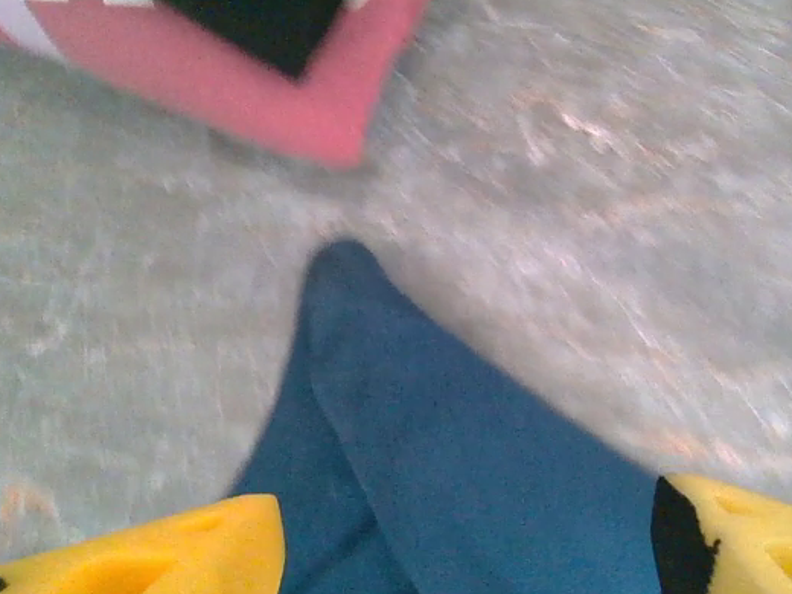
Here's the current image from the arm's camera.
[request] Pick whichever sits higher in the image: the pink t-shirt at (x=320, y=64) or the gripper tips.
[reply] The pink t-shirt at (x=320, y=64).
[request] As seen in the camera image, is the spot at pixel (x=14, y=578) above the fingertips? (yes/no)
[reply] No.
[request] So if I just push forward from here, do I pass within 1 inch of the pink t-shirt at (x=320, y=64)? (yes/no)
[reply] No.
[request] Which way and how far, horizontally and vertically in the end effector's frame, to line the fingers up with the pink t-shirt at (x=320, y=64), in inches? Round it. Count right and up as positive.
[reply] -1, 2
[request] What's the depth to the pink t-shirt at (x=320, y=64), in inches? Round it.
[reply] 6
